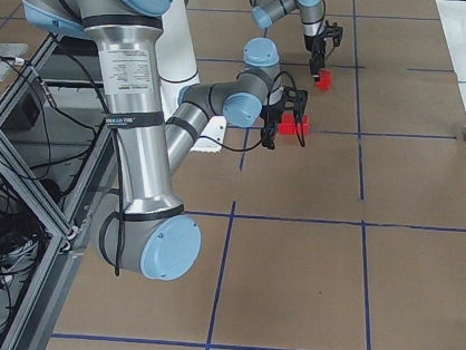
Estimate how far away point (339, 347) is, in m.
1.021
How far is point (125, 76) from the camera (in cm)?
61.9
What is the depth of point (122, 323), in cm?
105.8
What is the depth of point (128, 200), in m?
0.682
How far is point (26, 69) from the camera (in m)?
1.756
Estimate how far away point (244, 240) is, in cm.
120.3
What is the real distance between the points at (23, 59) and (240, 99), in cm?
142.1
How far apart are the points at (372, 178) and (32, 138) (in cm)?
217.7
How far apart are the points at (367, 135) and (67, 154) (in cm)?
185.0
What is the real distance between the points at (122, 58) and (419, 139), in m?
1.103
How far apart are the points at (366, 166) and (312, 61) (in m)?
0.433
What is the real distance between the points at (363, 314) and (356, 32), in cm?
136.3
